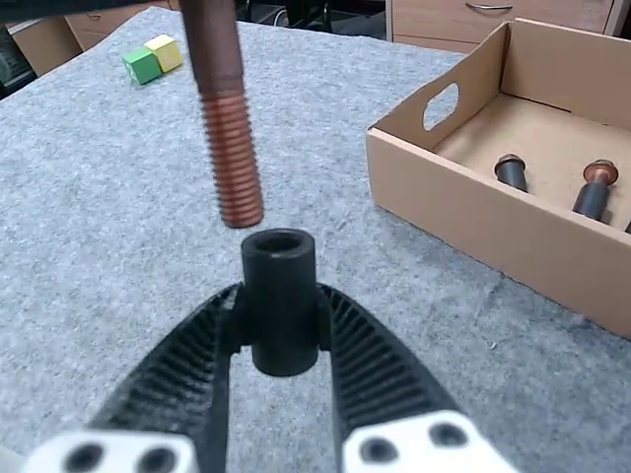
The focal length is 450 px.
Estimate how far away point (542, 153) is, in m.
0.323
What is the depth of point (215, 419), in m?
0.087
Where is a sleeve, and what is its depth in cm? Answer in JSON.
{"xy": [278, 286], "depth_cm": 11.6}
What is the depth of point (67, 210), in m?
0.380
